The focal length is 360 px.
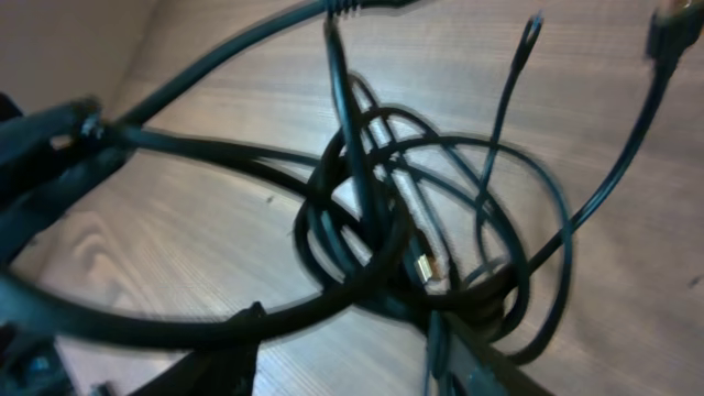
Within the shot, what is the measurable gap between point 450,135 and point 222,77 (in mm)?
398

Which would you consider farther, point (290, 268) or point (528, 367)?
point (290, 268)

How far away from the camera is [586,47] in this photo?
10.96 inches

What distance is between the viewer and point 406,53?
373 millimetres

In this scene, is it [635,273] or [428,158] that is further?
[428,158]

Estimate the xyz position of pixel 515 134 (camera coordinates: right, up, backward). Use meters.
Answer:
(0.138, 0.052, -0.293)

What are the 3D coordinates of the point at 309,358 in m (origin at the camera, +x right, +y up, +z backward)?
(-0.038, -0.158, -0.348)

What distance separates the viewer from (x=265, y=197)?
1.430ft

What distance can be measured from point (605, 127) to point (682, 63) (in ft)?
0.20

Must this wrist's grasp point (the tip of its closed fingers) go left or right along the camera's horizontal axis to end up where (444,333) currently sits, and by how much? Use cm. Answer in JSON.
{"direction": "right", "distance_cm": 2.3}

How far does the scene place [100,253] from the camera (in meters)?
0.64

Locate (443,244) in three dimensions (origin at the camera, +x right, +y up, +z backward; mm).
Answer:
(79, -39, -295)

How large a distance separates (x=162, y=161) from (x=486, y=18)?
525 millimetres

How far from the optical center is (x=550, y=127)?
0.28m

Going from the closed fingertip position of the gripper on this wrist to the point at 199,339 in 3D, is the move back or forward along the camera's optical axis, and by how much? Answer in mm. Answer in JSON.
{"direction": "back", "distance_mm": 26}

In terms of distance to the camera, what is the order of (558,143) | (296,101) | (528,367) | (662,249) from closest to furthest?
(662,249)
(528,367)
(558,143)
(296,101)

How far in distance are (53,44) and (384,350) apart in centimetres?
81.2

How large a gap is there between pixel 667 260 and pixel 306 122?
35.0cm

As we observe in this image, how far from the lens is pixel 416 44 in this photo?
369 mm

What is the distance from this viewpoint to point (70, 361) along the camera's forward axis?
60.3 centimetres

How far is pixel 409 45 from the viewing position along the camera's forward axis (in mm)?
373

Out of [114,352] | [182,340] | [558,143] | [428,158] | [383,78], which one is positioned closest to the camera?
[182,340]

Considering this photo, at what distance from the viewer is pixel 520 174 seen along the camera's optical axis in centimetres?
28.3

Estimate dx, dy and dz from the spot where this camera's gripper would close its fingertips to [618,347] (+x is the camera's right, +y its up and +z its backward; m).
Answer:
(0.173, -0.061, -0.131)

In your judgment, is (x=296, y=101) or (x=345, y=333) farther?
(x=296, y=101)

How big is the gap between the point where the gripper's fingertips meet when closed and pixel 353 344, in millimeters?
252

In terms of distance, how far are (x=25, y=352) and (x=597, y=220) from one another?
2.44 metres
